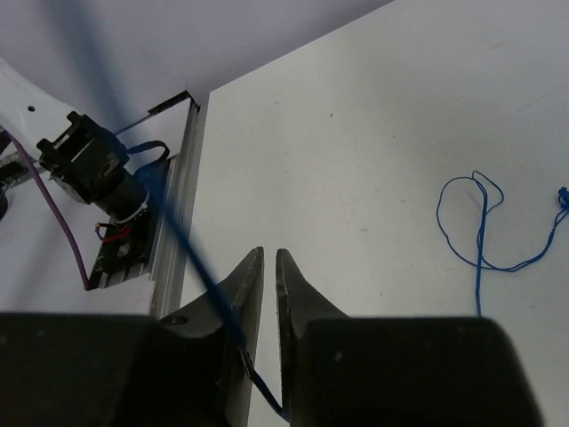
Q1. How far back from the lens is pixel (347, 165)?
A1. 15.2in

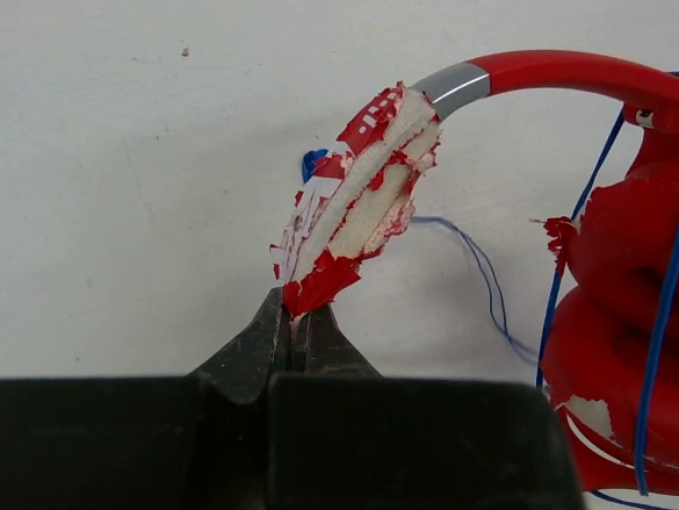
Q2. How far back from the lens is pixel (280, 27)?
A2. 12.8in

